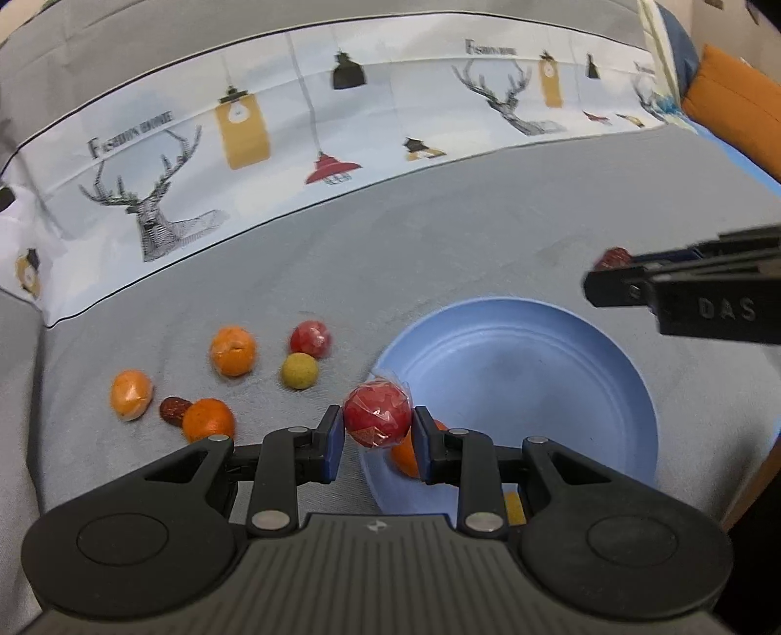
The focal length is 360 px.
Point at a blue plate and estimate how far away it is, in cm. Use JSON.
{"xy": [511, 369], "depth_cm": 24.8}
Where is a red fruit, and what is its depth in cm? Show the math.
Position in the image: (310, 338)
Edges: (292, 333), (330, 343)
Apparent size = √((330 − 292)² + (343 − 333)²) = 39 px
Actual size ≈ 3.0 cm
Depth = focal length × actual size / apparent size = 360 × 3.0 / 39 = 27.7 cm
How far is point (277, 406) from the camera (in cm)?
25.0
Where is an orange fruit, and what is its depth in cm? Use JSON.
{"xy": [207, 417], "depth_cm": 21.6}
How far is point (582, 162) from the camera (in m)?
0.464
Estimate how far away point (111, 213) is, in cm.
39.1
